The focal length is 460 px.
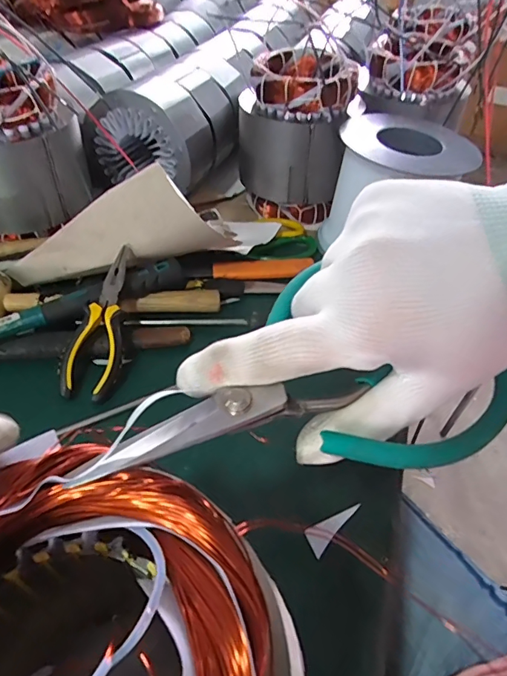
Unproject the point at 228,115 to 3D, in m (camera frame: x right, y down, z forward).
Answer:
(-0.037, -0.336, 0.693)

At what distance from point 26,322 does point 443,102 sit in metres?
0.610

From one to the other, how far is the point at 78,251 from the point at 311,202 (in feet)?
1.016

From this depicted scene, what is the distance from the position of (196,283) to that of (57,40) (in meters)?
0.583

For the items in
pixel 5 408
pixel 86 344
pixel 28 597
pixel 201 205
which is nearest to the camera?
pixel 28 597

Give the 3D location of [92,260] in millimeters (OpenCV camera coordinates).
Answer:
(-169, -81, 485)

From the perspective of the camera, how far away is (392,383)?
18.0 centimetres

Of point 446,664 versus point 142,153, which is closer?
point 446,664

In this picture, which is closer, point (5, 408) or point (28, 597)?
point (28, 597)

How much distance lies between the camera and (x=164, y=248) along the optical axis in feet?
1.552

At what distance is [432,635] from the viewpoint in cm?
45.7

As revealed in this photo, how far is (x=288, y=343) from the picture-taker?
0.168 metres

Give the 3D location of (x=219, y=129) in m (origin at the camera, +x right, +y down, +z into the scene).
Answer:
(-0.052, -0.323, 0.712)

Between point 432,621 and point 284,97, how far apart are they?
592mm

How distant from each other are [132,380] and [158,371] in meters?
0.027

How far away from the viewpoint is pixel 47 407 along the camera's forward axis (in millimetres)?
406

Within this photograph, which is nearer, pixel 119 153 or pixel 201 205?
pixel 119 153

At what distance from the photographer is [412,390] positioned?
177 mm

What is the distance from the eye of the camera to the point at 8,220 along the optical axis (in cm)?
53.1

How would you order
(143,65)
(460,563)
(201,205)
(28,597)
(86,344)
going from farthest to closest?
(143,65) > (201,205) > (460,563) > (86,344) > (28,597)

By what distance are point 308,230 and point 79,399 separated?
39.3cm

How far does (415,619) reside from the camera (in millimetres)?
467

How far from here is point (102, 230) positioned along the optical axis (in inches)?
18.47
